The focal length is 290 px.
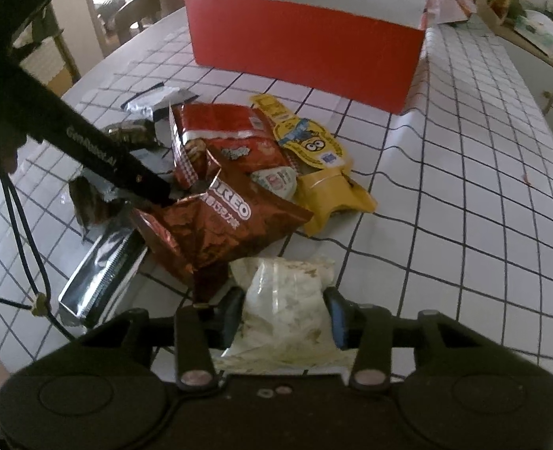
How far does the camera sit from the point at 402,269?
0.20 meters

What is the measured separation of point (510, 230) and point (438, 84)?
23.3cm

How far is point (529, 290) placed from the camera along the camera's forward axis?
180 millimetres

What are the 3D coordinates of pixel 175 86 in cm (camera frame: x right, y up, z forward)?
(-13.0, 17.6, 33.0)

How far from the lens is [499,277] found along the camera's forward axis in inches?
7.46

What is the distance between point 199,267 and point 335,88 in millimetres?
251

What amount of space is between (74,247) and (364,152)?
0.904 feet

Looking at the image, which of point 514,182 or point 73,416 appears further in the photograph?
point 514,182

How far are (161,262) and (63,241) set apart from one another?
127 millimetres

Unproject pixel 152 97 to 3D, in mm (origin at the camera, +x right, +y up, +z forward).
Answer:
(-140, 141, 286)

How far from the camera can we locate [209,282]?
0.18 metres

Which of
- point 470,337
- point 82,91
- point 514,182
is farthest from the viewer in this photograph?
point 82,91

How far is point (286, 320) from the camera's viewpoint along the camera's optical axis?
11.9 cm

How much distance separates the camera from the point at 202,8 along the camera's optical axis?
270 mm

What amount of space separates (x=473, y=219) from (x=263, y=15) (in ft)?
0.95

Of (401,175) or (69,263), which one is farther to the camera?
(401,175)

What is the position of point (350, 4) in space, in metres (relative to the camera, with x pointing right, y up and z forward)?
(0.114, 0.352, 0.362)

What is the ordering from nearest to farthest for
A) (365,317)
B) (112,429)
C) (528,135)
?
(112,429)
(365,317)
(528,135)

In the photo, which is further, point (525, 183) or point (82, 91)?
point (82, 91)

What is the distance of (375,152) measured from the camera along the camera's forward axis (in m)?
0.26

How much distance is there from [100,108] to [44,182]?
0.415 ft

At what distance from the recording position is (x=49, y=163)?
26.8cm

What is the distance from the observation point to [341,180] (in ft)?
0.70
